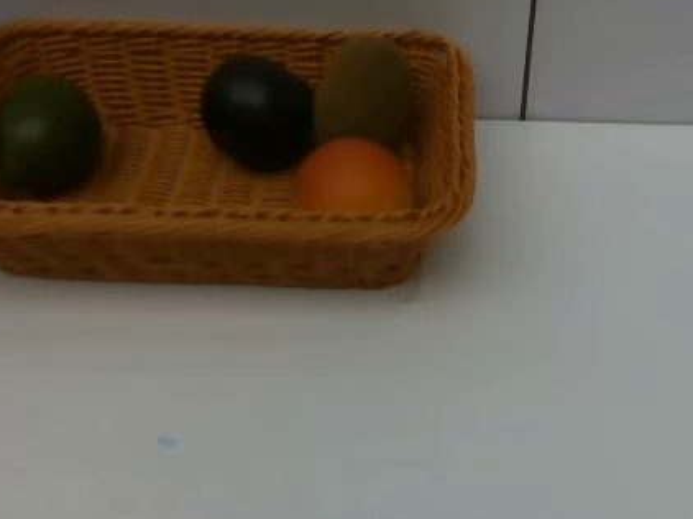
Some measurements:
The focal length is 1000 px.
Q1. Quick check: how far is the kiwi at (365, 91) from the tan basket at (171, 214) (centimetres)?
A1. 15.4 centimetres

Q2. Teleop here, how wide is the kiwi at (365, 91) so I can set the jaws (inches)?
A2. 2.2 inches

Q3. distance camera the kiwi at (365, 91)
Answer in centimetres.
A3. 60.0 centimetres

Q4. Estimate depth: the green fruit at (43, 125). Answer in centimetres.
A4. 56.8 centimetres

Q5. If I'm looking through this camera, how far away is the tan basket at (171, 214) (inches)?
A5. 20.2 inches

